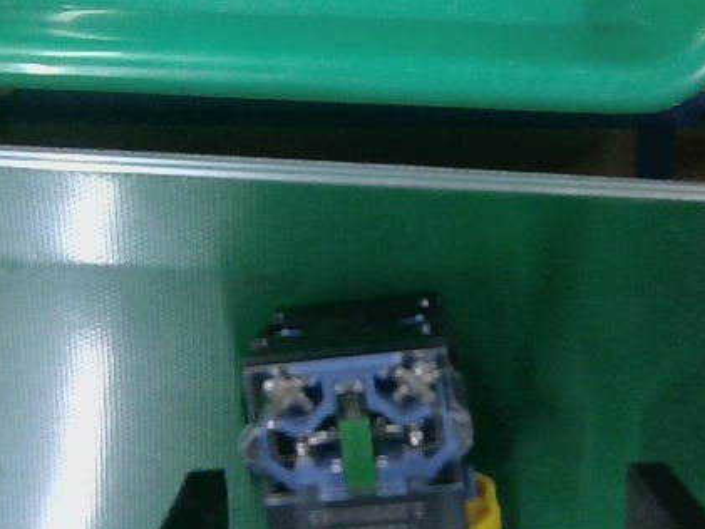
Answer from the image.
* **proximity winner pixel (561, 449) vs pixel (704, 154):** Pixel (561, 449)
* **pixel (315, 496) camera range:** 0.136 m
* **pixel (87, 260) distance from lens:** 0.146 m
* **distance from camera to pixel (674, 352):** 0.145 m
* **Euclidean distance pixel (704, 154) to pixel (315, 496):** 0.140 m
